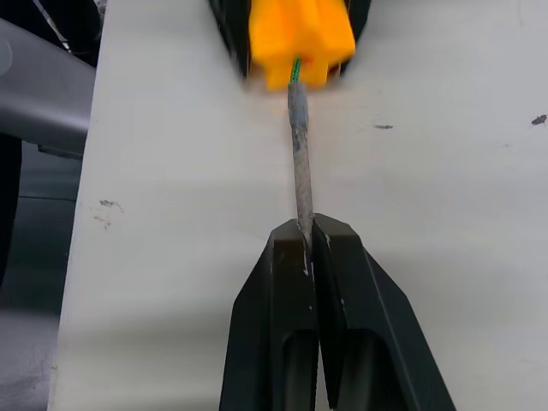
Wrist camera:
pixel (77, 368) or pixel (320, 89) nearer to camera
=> pixel (77, 368)
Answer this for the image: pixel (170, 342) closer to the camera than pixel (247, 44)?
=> Yes
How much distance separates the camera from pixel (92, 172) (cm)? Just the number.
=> 10.9
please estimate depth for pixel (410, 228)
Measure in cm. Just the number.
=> 10.7
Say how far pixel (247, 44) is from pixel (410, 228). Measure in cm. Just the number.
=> 8.2
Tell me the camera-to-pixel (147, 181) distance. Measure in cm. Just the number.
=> 10.9
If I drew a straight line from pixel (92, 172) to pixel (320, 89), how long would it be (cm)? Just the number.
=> 8.3
